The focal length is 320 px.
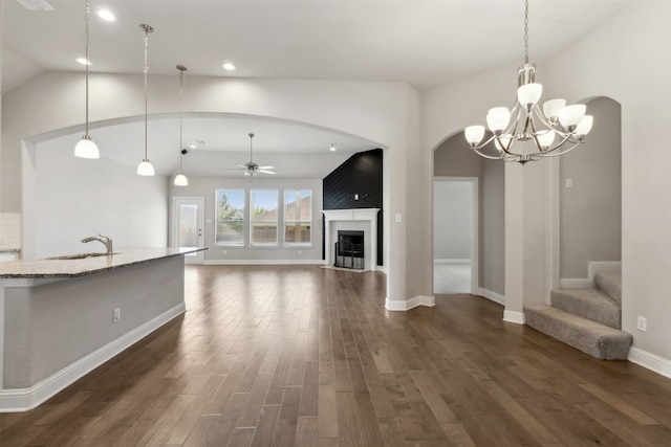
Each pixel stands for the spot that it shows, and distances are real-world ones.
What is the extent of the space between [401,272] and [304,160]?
18.2 feet

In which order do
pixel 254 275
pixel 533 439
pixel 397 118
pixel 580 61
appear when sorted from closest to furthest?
pixel 533 439 → pixel 580 61 → pixel 397 118 → pixel 254 275

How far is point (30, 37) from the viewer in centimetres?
362

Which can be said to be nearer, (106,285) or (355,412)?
(355,412)

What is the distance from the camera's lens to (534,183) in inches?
160

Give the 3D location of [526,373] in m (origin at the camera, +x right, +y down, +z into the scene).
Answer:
(1.63, 1.28, 2.73)

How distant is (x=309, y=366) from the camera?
2.84 meters

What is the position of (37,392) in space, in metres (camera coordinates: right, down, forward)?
(-2.08, 1.18, 2.24)

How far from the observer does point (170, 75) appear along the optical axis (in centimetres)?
456

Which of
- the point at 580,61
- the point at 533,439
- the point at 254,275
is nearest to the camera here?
the point at 533,439

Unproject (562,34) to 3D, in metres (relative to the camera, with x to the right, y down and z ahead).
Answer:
(2.49, -2.08, 3.52)

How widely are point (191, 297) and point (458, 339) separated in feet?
14.2

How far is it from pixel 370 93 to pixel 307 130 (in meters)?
2.39

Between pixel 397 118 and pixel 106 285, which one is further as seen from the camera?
pixel 397 118

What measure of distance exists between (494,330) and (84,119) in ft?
19.9

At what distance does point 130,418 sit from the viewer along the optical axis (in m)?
2.09

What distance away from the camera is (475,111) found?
178 inches

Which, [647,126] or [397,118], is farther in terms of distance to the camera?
[397,118]

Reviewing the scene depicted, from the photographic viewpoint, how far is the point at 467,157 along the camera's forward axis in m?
5.60

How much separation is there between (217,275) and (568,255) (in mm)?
7008

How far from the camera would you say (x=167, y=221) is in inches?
388

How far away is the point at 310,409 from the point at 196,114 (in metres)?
4.24

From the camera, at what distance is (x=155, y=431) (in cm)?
195
